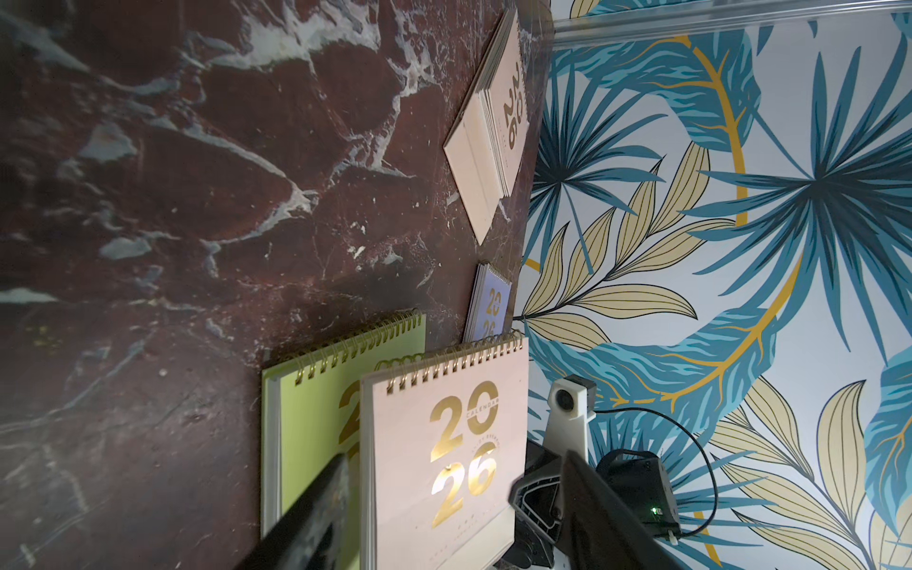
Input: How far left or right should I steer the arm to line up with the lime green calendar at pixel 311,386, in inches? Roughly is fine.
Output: 3 inches left to line up with the lime green calendar at pixel 311,386.
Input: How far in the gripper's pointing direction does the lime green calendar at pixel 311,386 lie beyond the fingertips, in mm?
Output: It's 74 millimeters.
